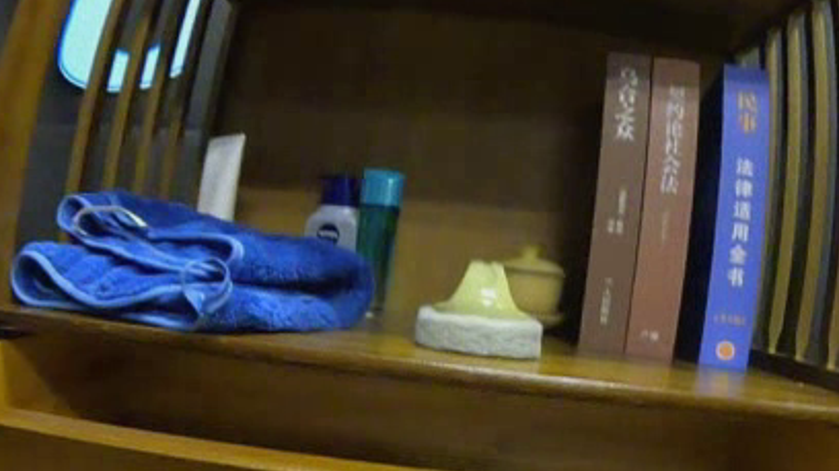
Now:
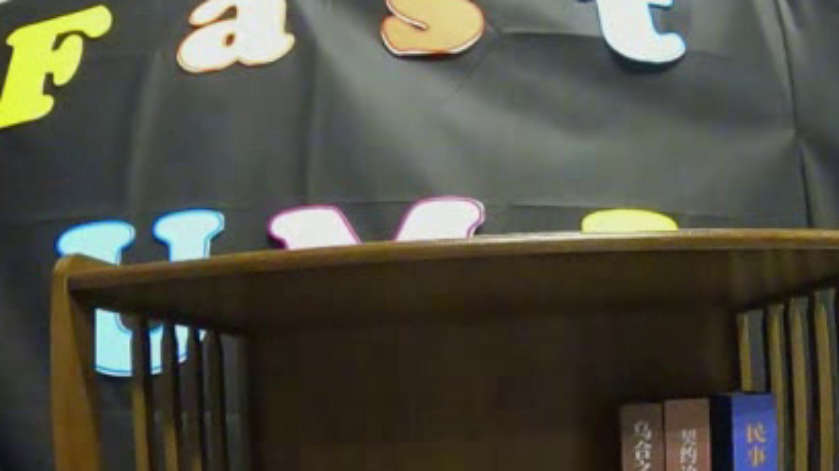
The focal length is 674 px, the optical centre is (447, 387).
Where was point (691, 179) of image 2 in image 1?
hidden
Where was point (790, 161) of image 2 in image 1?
hidden
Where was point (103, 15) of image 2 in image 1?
out of view
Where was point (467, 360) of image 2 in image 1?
[457, 48]
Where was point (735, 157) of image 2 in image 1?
hidden
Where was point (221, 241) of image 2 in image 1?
out of view
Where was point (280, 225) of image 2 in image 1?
out of view
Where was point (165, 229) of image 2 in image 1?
out of view
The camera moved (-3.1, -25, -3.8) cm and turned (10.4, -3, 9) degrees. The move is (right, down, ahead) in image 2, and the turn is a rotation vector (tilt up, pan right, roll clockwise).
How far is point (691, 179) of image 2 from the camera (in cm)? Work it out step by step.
Match in image 1: hidden, so can't triangulate
Estimated depth ≈ 112.3 cm
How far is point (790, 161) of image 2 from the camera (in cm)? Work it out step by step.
Match in image 1: hidden, so can't triangulate
Estimated depth ≈ 112.3 cm
